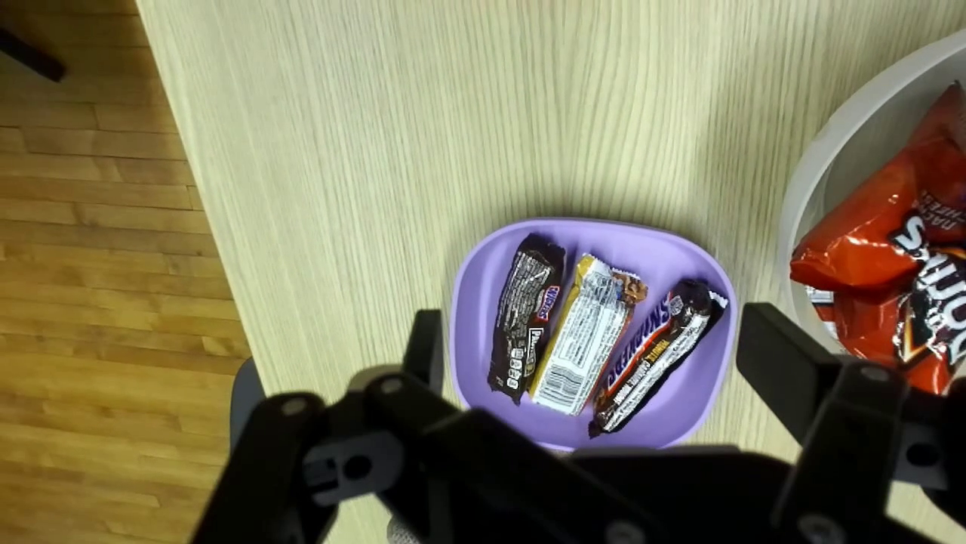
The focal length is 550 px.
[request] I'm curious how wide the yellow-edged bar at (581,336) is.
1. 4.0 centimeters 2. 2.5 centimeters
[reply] 1.
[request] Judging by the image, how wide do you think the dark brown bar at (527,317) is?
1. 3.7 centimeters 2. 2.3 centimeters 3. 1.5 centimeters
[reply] 1.
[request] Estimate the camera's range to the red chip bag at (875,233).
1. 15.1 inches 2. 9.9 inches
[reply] 2.
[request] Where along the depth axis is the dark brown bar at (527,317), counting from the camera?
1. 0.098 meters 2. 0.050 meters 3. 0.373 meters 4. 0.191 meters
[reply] 3.
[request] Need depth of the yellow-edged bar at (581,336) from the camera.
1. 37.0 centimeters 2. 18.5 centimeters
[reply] 1.
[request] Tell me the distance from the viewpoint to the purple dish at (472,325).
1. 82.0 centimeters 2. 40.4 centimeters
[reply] 2.
